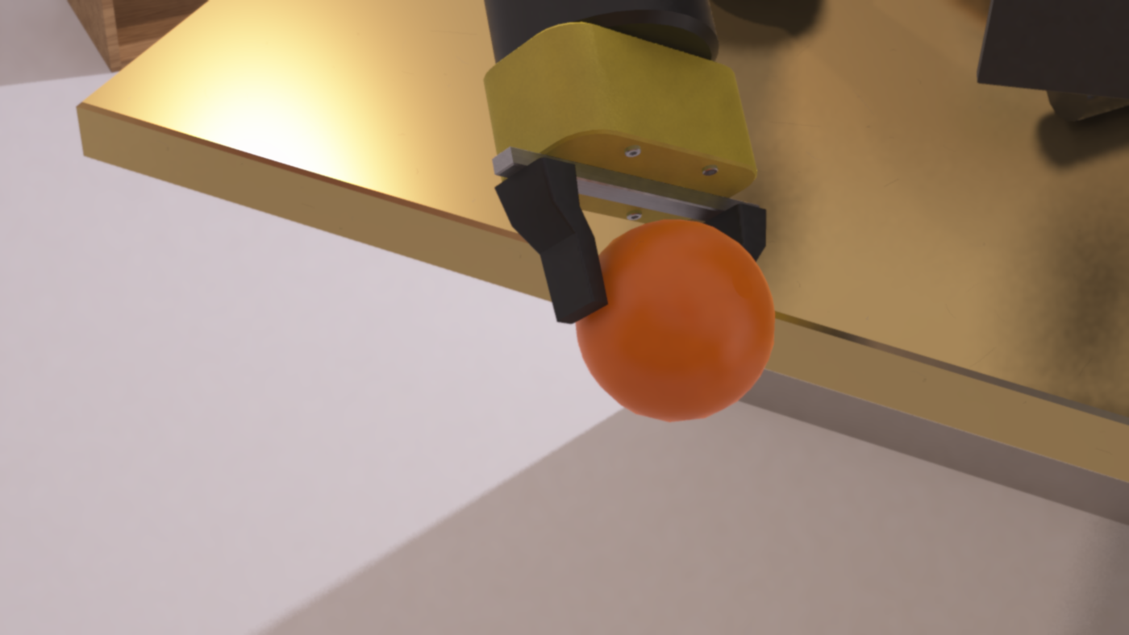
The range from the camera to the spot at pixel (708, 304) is 52.8cm.
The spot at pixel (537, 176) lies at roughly 53.5cm from the camera.
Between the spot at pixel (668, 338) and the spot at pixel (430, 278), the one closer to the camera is the spot at pixel (668, 338).
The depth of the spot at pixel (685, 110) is 56.9cm.
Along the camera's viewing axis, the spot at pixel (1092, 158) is 80.6cm out.
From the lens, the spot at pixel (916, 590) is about 177.4cm away.
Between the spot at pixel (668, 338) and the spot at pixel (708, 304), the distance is 1.5cm.
